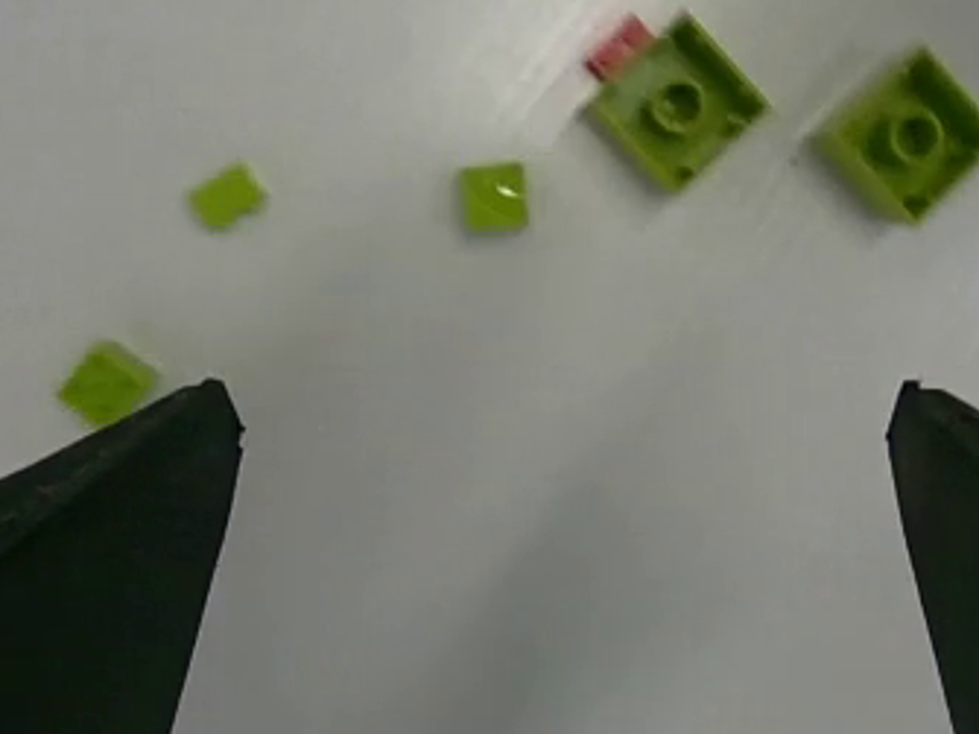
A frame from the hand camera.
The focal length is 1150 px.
Question: Suppose the tiny red plastic lego brick at (x=629, y=39) stays put and the small square yellow-green lego brick at (x=109, y=381) gets nudged away from it. Seen from the camera, does the small square yellow-green lego brick at (x=109, y=381) slide left or right?
Answer: Left

Question: To crop away whatever lies beyond the tiny red plastic lego brick at (x=629, y=39), on the side opposite the small square yellow-green lego brick at (x=109, y=381), which edge of the image would you trim, left or right?
Answer: Right

